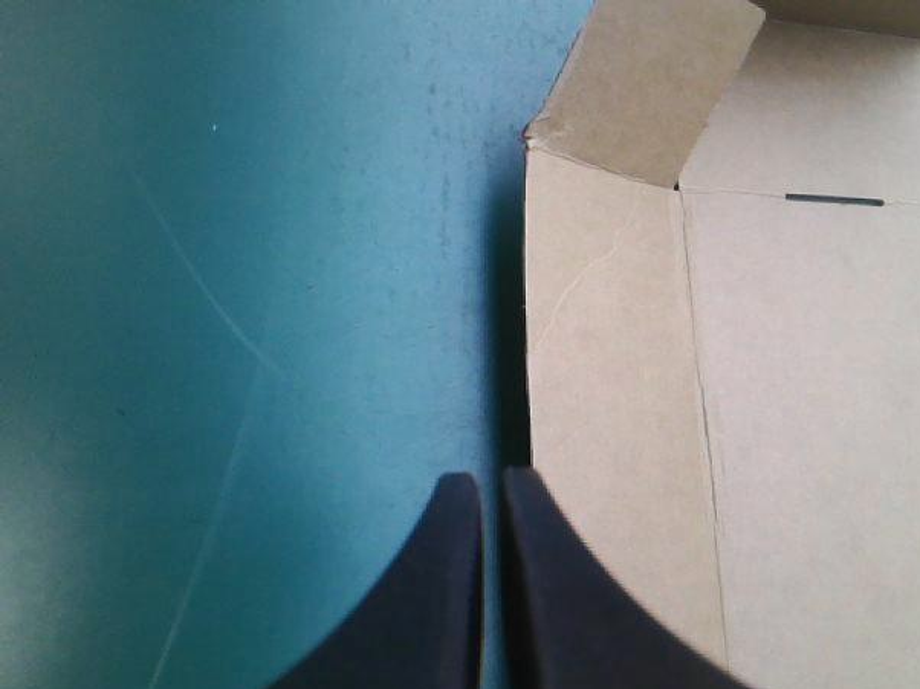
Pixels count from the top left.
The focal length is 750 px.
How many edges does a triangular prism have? Nine edges
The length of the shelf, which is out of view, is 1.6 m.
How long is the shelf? 1.6 m
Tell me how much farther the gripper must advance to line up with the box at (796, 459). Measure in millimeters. 208 mm
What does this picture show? It shows a close view from above of part of a brown cardboard box on a worn teal surface, with two dark gripper tips in the foreground.
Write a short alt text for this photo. A cardboard container on a scuffed blue-green surface, with dark gripper fingers at the bottom edge.
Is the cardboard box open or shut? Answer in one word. Open
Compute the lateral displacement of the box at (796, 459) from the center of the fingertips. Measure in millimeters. Right: 147 mm
